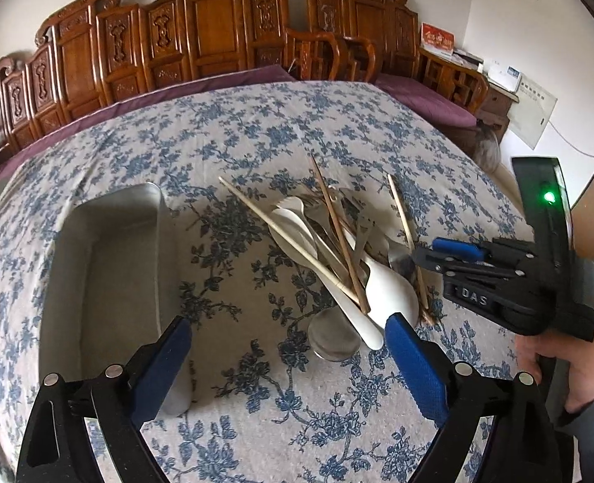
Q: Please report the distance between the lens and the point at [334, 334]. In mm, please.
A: 193 millimeters.
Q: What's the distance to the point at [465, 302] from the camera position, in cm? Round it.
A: 14 centimeters.
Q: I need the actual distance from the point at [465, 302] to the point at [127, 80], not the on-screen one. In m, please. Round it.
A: 1.38 meters.
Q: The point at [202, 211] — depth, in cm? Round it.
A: 27 centimeters.
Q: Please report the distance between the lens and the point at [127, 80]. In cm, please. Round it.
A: 81 centimeters.
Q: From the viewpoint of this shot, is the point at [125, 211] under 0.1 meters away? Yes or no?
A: No.
